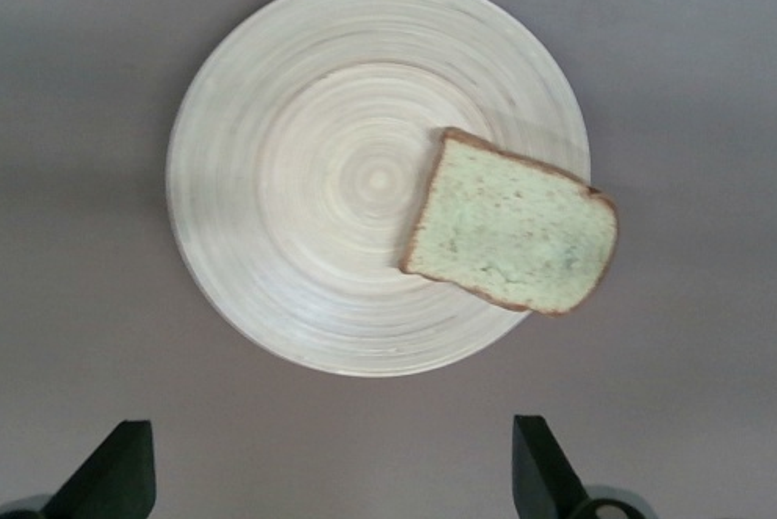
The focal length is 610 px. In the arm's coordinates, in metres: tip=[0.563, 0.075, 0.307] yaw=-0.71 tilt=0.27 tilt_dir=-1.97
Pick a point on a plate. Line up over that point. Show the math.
Plate: pixel (312, 118)
Where the gripper would land: (323, 143)
Gap right in the image: about -0.008 m
Gap up in the image: about 0.020 m
Image right, in the arm's axes = (cos(yaw), sin(yaw)) = (cos(-0.71), sin(-0.71)) = (0.758, -0.652)
Image up, in the arm's axes = (-sin(yaw), cos(yaw)) = (0.652, 0.758)
Move = gap right * image right + gap up * image up = -0.008 * (0.758, -0.652) + 0.020 * (0.652, 0.758) = (0.007, 0.020) m
Goal = tip + move = (0.563, 0.075) + (0.007, 0.020) = (0.570, 0.095) m
Distance to move = sqrt(0.007^2 + 0.020^2) = 0.021 m
Lined up to begin with (within 0.02 m)? 0.021 >= 0.02, so no
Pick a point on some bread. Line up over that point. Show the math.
Bread: pixel (511, 228)
Where the gripper would land: (323, 143)
Gap right in the image: about 0.133 m
Gap up in the image: about -0.058 m
Image right, in the arm's axes = (cos(yaw), sin(yaw)) = (cos(-0.71), sin(-0.71)) = (0.758, -0.652)
Image up, in the arm's axes = (-sin(yaw), cos(yaw)) = (0.652, 0.758)
Move = gap right * image right + gap up * image up = 0.133 * (0.758, -0.652) + (-0.058) * (0.652, 0.758) = (0.063, -0.131) m
Goal = tip + move = (0.563, 0.075) + (0.063, -0.131) = (0.626, -0.056) m
Distance to move = sqrt(0.063^2 + (-0.131)^2) = 0.145 m
Lined up to begin with (within 0.02 m)? 0.145 >= 0.02, so no
